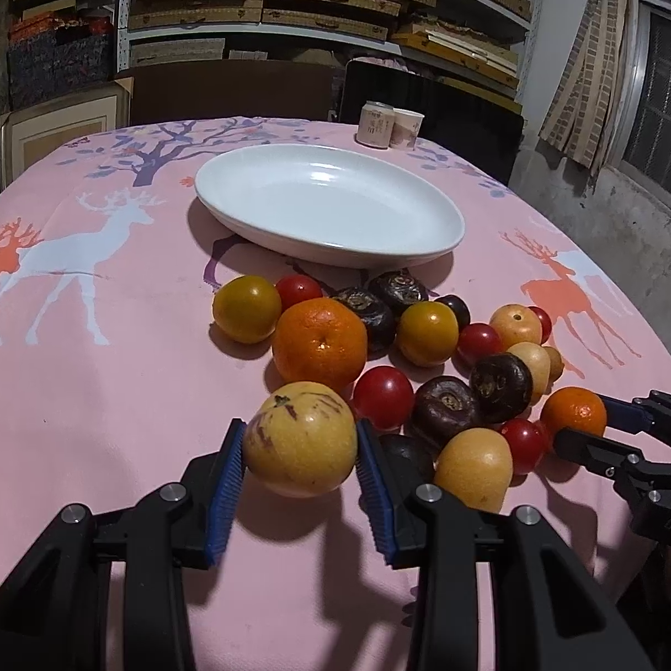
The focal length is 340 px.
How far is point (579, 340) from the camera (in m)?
0.243
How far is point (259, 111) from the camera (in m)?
1.157
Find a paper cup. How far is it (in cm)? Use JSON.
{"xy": [407, 128], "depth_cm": 54.7}
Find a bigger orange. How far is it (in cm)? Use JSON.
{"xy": [320, 341], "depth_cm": 15.3}
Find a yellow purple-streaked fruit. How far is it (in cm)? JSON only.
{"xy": [299, 457], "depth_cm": 9.5}
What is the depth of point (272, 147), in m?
0.360
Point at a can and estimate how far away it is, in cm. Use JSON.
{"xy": [375, 126], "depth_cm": 53.0}
